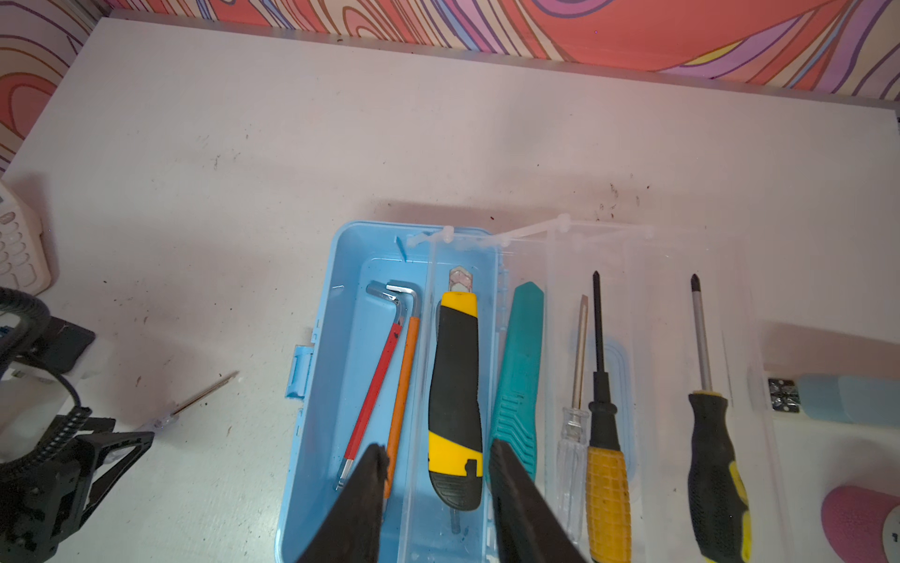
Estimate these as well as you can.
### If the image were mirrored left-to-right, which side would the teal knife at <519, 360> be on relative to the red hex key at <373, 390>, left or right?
left

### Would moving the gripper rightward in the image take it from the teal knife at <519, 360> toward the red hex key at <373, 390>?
no

